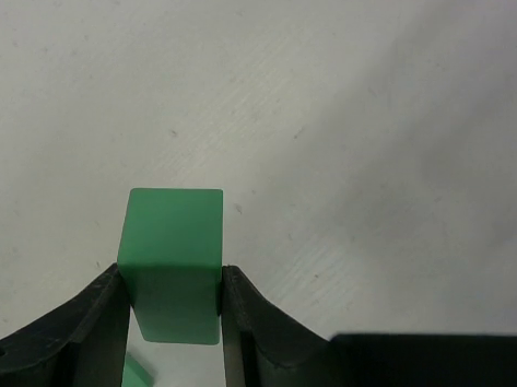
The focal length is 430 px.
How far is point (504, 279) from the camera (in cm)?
28.3
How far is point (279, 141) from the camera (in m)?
0.283
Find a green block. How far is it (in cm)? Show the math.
Position in the image: (169, 256)
Opposite edges: (118, 264), (221, 267)
Size in pixels = sqrt((221 - 118)^2 + (267 - 264)^2) = 103 px
Real size ≈ 3.1 cm
Distance from the camera = focal length * real size / size in pixels = 430 * 3.1 / 103 = 12.9 cm
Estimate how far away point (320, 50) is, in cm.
28.1
